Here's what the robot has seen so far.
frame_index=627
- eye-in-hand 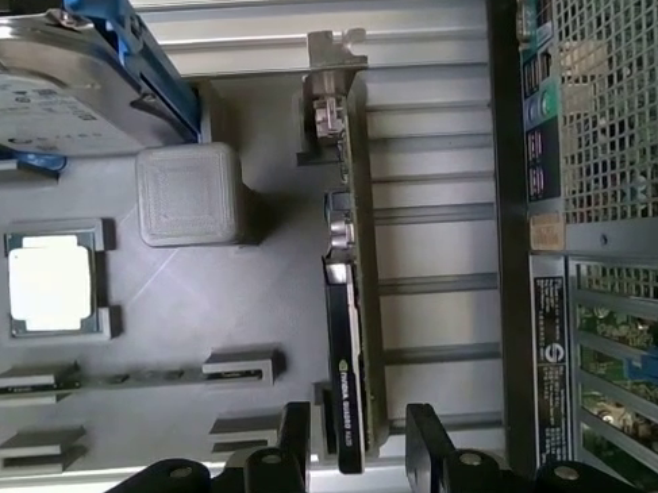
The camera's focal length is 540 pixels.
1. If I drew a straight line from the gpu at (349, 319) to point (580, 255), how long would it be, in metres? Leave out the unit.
0.102
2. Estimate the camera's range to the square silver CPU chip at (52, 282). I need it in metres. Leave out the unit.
0.271
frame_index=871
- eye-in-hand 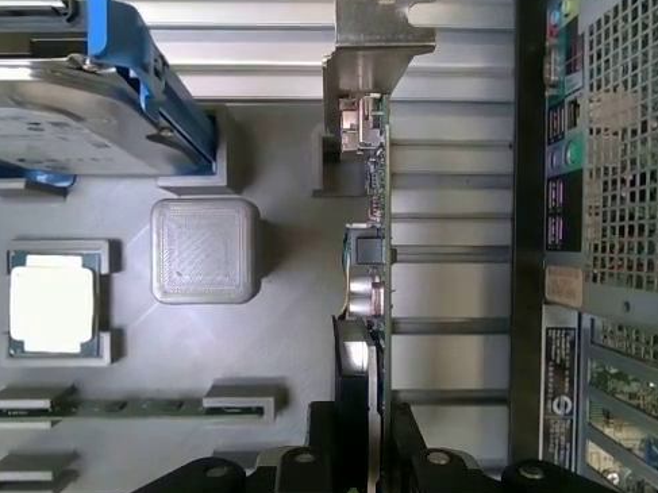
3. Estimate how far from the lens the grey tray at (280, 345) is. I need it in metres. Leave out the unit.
0.282
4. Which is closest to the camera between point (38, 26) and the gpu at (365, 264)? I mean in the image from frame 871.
point (38, 26)
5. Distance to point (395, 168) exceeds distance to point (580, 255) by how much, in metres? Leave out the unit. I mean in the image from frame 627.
0.070
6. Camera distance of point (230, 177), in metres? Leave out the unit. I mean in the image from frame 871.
0.256
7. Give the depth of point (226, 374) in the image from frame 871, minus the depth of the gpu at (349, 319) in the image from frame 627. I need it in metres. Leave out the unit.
0.064
